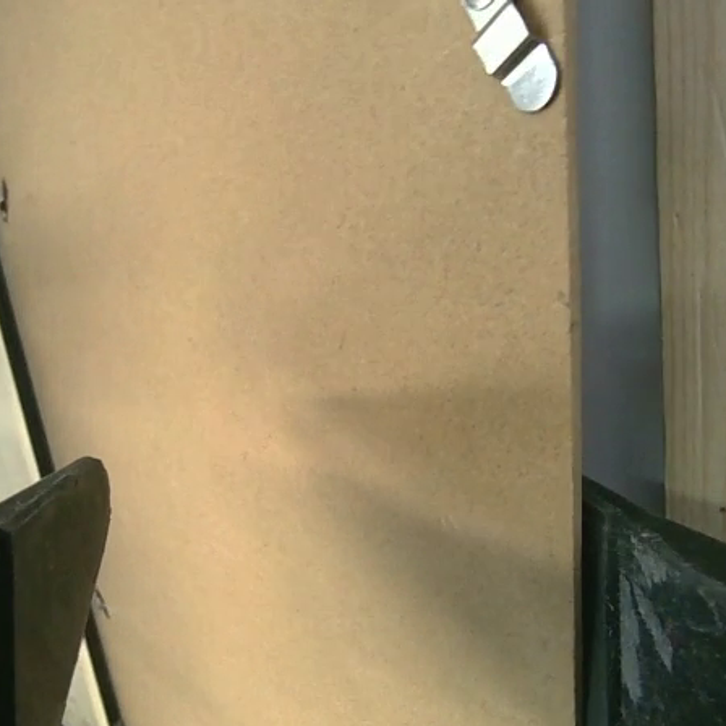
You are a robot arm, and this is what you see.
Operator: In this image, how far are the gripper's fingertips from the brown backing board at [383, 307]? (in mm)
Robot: 38 millimeters
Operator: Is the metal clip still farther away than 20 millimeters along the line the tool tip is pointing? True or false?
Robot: true
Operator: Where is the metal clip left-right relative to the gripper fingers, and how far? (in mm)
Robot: right: 32 millimeters
